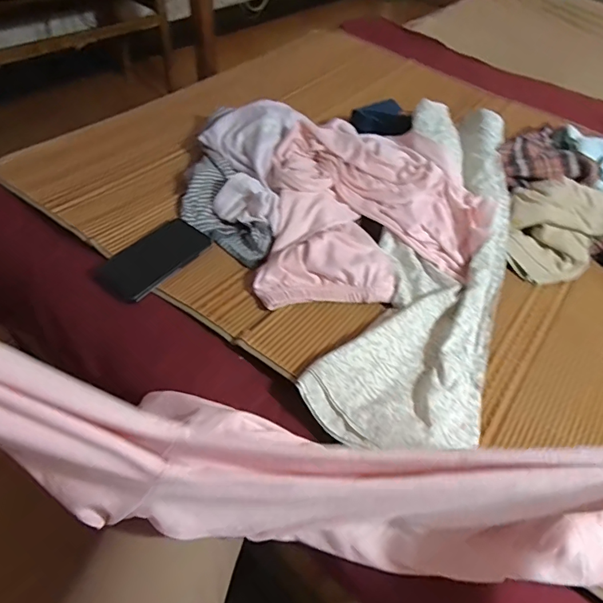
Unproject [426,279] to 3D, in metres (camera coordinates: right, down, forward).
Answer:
(0.183, -0.032, 0.669)

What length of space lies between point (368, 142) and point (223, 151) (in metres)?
0.246

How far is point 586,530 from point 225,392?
382 millimetres

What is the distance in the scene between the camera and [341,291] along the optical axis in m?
0.642

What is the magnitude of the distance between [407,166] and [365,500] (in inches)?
21.99

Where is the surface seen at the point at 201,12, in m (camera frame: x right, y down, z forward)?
(-0.311, -0.901, 1.419)

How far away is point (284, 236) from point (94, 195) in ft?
1.050

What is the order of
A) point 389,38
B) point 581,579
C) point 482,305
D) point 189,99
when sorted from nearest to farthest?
point 581,579
point 482,305
point 189,99
point 389,38

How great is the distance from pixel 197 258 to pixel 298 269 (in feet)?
0.492

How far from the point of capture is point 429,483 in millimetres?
323

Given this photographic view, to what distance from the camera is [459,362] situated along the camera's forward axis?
56.7cm

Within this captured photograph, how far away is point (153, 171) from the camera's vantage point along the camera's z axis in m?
0.792

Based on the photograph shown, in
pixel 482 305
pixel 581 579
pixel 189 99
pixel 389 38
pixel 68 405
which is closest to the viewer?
pixel 68 405

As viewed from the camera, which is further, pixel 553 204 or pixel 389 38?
pixel 389 38

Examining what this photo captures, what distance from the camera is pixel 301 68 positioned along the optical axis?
1057 millimetres

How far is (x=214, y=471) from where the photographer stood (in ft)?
1.092

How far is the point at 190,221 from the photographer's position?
0.704 metres

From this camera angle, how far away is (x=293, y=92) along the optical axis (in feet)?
3.399

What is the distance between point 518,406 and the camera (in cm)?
55.6

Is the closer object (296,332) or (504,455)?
(504,455)

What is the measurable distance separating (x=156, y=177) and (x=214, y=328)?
0.344 metres

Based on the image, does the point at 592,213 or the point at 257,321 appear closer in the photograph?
the point at 257,321

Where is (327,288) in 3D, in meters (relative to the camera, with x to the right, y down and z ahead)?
(0.037, -0.019, 0.645)
